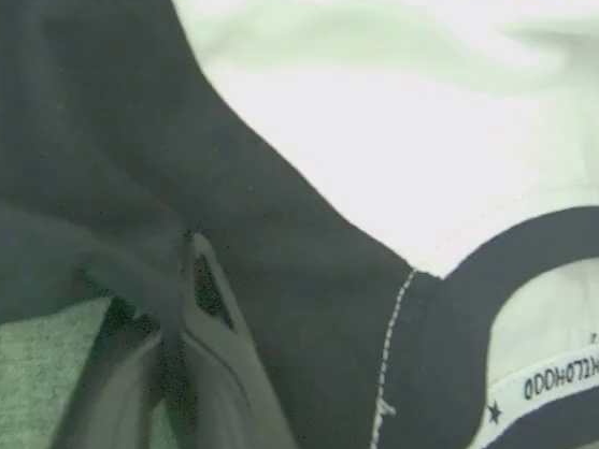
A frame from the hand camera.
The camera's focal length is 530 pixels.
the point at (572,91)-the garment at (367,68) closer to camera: The garment at (367,68).
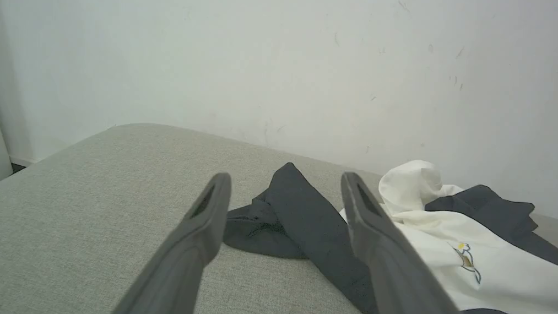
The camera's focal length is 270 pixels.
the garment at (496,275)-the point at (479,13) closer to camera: The garment at (496,275).
